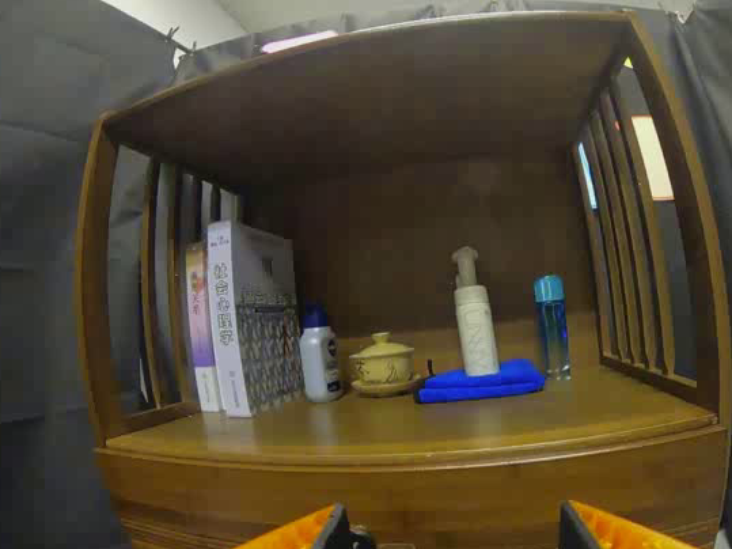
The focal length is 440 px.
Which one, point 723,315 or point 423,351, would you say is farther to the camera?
point 423,351

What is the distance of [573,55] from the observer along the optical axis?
13.27 inches

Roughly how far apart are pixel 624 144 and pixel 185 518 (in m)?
0.549

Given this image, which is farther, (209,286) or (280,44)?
(280,44)

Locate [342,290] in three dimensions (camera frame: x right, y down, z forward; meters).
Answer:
(-0.035, 0.026, 0.656)

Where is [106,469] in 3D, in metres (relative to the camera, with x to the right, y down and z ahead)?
(-0.255, 0.192, 0.326)

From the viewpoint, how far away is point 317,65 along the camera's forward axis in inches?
14.50

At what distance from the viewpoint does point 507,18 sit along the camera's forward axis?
0.299 m

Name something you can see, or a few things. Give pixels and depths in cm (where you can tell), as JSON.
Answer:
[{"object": "saucer", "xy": [386, 390], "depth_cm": 49.3}, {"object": "folded blue cloth", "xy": [481, 381], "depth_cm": 42.9}, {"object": "white pump bottle", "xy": [474, 315], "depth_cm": 51.9}, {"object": "small dark knob", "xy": [361, 546]}, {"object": "dark cap", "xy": [315, 315], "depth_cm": 53.0}, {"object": "tall brown wooden cabinet", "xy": [409, 468], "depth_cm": 26.1}]

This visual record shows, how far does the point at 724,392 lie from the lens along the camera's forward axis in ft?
0.686

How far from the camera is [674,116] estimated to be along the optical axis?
239mm

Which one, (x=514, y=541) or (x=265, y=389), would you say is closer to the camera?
(x=514, y=541)

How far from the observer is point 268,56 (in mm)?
355

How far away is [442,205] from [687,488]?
52.2 cm

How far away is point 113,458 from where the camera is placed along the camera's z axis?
0.324 m

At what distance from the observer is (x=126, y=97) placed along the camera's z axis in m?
1.141

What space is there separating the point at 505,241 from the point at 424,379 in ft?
0.840

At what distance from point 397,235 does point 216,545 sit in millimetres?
508
